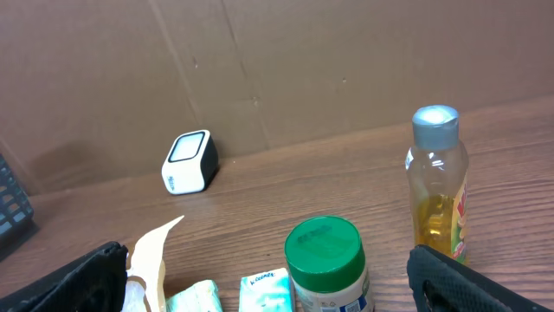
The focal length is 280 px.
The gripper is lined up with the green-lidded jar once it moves 3.9 cm to the right and 9.5 cm down.
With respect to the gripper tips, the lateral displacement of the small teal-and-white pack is 0.7 cm to the left.
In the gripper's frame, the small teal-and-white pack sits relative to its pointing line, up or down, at 16.8 cm down.
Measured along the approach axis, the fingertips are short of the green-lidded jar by 9.4 cm.
